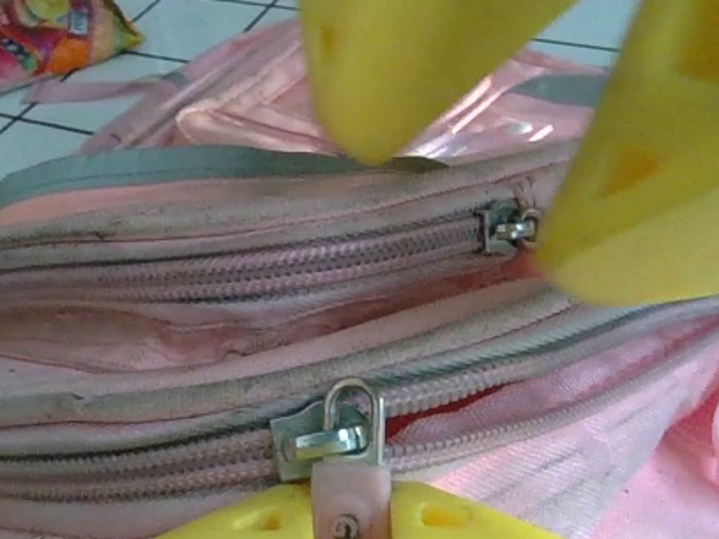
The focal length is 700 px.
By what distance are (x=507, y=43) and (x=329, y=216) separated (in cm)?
4.2

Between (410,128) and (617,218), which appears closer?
(617,218)

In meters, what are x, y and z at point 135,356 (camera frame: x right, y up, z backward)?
(-0.040, -0.015, -0.121)

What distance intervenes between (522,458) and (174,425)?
54 mm

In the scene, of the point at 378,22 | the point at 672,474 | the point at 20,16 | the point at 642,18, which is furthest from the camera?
the point at 20,16

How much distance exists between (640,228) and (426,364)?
4.3cm

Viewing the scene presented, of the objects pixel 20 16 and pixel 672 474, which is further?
pixel 20 16

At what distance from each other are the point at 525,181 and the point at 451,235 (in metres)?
0.015

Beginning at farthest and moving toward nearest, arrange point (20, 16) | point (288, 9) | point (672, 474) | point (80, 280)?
point (288, 9)
point (20, 16)
point (672, 474)
point (80, 280)

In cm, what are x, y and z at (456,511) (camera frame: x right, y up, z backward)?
(1.1, -2.8, -8.3)

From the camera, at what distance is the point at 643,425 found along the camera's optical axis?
0.415 feet

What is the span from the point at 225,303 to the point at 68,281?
1.21 inches

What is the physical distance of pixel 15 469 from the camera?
0.107 m

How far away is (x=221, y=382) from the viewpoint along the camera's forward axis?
0.331 ft

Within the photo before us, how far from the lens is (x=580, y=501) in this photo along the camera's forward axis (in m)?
0.117

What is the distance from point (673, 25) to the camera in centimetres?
6.3

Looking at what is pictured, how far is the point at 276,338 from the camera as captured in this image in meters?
0.117

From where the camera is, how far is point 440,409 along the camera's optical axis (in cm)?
10.6

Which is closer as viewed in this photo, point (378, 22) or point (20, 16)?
point (378, 22)

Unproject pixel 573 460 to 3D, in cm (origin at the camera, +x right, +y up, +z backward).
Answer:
(3.5, -3.1, -11.6)

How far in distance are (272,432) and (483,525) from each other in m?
0.031

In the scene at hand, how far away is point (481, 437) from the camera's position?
0.106m

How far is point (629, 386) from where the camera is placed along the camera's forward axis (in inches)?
4.85
